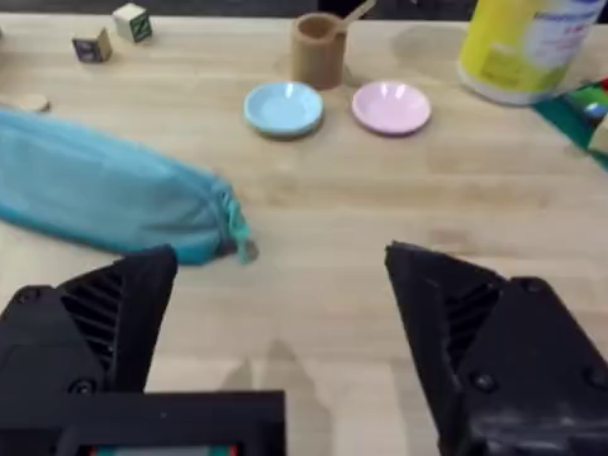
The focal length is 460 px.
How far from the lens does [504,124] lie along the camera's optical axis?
1.587ft

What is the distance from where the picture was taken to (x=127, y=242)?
0.350m

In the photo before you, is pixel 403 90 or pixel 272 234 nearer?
pixel 272 234

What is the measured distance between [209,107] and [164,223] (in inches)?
7.74

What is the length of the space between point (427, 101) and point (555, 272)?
0.681 feet

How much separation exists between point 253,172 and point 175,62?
200 mm

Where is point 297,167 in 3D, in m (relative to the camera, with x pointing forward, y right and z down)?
(0.436, -0.007, -0.057)

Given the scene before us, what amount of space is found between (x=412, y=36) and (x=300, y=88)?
0.189 meters

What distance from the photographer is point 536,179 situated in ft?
1.441

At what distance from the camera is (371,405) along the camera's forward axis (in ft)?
1.028

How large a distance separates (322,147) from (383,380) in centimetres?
22.8

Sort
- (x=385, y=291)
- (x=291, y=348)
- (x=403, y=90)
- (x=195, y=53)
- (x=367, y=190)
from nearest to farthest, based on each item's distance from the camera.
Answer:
(x=291, y=348)
(x=385, y=291)
(x=367, y=190)
(x=403, y=90)
(x=195, y=53)

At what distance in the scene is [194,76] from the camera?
0.513 meters

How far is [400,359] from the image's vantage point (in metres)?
0.333

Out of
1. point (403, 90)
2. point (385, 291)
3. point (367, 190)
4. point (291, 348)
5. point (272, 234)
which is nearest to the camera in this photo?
point (291, 348)

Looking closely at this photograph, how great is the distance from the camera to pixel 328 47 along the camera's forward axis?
1.531 feet

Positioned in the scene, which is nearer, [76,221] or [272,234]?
[76,221]

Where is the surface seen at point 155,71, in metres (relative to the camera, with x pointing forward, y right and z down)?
(0.517, -0.170, -0.179)

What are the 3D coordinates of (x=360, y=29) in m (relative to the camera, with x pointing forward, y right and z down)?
(0.581, 0.070, -0.249)

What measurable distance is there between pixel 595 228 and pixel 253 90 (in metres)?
0.339

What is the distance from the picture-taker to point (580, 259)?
0.389 metres

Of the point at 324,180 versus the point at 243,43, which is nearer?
the point at 324,180

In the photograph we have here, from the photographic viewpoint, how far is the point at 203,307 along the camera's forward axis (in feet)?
1.142
